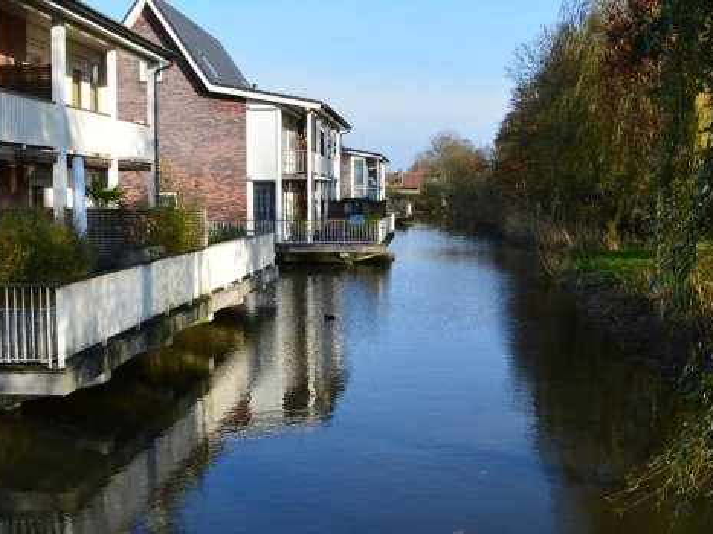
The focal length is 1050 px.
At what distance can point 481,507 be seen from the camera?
31.5 ft

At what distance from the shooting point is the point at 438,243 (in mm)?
51168

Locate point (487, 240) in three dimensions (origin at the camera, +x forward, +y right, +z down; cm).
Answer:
(5402, 680, -138)

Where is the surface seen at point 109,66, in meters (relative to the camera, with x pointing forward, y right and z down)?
(22.19, -5.15, -4.19)

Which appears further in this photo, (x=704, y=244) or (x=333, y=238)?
(x=333, y=238)

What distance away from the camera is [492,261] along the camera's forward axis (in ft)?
129

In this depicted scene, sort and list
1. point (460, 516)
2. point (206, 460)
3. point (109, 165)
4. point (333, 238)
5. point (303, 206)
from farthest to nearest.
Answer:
point (303, 206), point (333, 238), point (109, 165), point (206, 460), point (460, 516)

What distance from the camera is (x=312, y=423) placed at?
42.0 feet

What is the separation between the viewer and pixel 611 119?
19.3 metres

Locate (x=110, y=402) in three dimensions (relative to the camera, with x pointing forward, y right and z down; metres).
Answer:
(13.47, -3.11, 1.71)

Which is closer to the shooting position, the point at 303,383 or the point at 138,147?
the point at 303,383

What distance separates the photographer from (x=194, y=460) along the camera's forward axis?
1113 centimetres

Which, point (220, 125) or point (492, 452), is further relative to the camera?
point (220, 125)

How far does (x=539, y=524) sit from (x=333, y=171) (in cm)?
4242

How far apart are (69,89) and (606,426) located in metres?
13.7

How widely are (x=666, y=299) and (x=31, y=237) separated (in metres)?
10.4

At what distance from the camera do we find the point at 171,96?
119 feet

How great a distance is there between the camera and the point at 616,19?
1964 cm

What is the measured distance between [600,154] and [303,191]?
2547cm

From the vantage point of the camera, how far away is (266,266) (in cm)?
2429

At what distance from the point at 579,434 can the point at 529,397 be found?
7.02ft

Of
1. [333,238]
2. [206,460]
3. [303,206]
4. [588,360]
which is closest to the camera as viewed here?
[206,460]

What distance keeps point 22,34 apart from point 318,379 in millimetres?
8806
